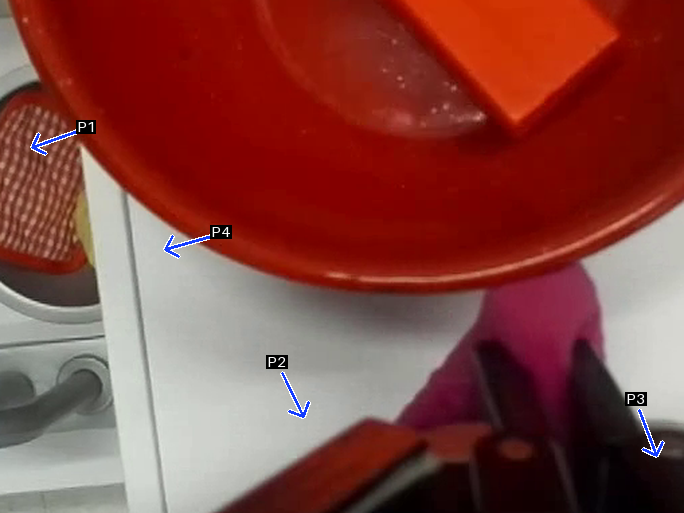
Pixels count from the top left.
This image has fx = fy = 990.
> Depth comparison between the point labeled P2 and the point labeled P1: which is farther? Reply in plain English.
The point labeled P1 lies farther out.
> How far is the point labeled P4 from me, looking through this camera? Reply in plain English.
Depth: 24.5 cm.
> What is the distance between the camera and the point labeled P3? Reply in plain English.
12.4 cm from the camera.
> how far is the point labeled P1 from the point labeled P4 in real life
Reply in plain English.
Just about 42.0 cm.
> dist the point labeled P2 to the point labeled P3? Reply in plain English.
The distance is about 13.2 cm.
